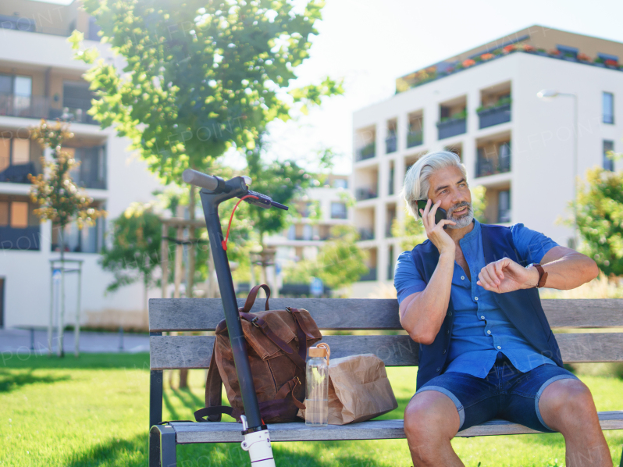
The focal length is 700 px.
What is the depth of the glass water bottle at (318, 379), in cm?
272.7
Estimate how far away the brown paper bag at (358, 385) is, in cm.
281.4
